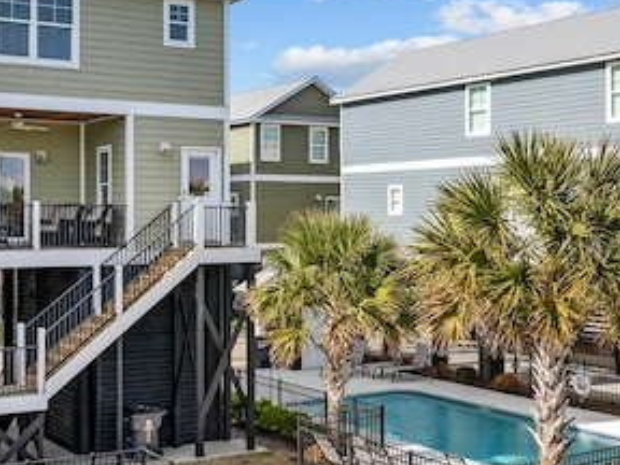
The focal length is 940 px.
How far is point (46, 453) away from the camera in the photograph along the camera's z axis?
19277 millimetres

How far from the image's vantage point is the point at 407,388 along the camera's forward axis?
2772 centimetres

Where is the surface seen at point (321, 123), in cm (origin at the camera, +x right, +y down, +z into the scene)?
(47, -467, 4047)

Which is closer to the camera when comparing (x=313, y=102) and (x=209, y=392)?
(x=209, y=392)

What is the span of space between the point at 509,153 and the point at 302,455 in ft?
22.7

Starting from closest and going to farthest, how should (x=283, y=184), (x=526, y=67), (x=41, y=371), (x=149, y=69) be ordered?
(x=41, y=371)
(x=149, y=69)
(x=526, y=67)
(x=283, y=184)

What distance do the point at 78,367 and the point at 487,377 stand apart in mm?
15109

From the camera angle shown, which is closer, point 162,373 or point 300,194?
point 162,373

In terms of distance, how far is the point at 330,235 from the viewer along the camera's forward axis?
59.1 feet

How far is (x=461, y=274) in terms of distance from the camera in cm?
1301

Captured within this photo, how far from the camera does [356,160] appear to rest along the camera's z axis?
32.8 meters

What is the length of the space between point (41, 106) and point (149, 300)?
14.1 ft

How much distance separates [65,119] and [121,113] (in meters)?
2.16

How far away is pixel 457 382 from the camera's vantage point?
28822 millimetres

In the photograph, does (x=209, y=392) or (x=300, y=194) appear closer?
(x=209, y=392)

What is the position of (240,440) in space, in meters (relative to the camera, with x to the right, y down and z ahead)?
(-1.51, 4.46, 20.14)

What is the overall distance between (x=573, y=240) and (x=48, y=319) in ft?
37.3

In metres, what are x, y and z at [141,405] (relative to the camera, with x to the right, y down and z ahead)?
(-3.53, 3.62, 19.35)

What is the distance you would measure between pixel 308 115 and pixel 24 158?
69.0 ft

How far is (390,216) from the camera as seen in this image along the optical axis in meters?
31.4

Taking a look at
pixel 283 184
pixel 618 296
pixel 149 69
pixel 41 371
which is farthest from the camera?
pixel 283 184

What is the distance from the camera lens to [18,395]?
15.8 metres

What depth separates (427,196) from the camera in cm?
2990
